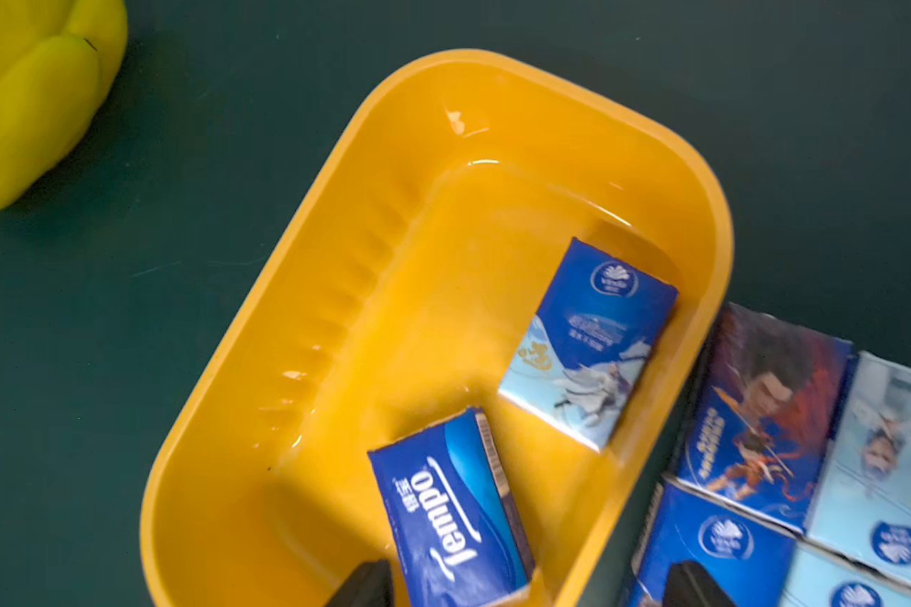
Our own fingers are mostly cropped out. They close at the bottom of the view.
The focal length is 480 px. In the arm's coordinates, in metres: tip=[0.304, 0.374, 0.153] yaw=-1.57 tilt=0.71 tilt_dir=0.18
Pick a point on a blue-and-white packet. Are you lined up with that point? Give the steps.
Blue-and-white packet: at (587, 342)
Spot straight below the gripper: (553, 513)
Gap right in the image ≈ 0.018 m
Gap up in the image ≈ 0.070 m
Image right, in the arm's axes = (cos(yaw), sin(yaw)) = (cos(-1.57), sin(-1.57)) = (0.001, -1.000)
Image up, in the arm's axes = (-sin(yaw), cos(yaw)) = (1.000, 0.001)
Move = gap right × image right + gap up × image up = 0.018 × (0.001, -1.000) + 0.070 × (1.000, 0.001) = (0.070, -0.018) m
Target = tip + move = (0.304, 0.374) + (0.070, -0.018) = (0.374, 0.356) m
Length of the move = √(0.070² + (-0.018)²) = 0.072 m
Lined up (within 0.02 m)? 0.072 ≥ 0.02, so no
